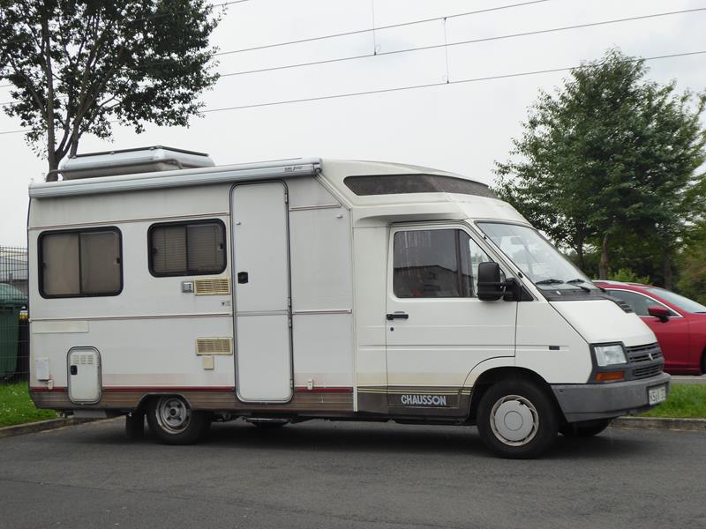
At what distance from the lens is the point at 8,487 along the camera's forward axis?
8195 millimetres

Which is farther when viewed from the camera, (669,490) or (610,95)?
(610,95)

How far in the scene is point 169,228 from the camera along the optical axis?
10.3 meters

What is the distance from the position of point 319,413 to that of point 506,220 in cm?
267

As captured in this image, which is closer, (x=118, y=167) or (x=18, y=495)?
(x=18, y=495)

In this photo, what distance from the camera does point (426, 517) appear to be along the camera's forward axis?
6508 millimetres

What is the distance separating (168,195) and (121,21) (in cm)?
1085

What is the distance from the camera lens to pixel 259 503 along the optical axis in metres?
7.11

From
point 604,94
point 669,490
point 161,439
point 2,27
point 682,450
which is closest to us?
point 669,490

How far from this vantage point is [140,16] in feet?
65.1

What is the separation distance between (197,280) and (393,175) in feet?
7.89

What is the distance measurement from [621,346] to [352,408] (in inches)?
103

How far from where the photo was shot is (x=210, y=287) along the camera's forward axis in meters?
10.0

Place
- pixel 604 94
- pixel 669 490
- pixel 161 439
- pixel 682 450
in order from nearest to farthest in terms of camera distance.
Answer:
1. pixel 669 490
2. pixel 682 450
3. pixel 161 439
4. pixel 604 94

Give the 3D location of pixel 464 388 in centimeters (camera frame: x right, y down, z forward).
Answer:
(104, 115, 883)

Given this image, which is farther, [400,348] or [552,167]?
[552,167]

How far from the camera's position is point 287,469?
864cm

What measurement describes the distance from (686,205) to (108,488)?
23.7 m

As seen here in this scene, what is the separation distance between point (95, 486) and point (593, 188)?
21.6 meters

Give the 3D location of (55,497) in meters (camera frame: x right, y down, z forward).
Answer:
(-2.39, 1.87, 7.63)

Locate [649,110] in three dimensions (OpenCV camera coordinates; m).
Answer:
(8.46, -4.40, 27.12)

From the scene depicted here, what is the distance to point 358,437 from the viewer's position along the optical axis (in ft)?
34.9

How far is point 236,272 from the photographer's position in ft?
32.5
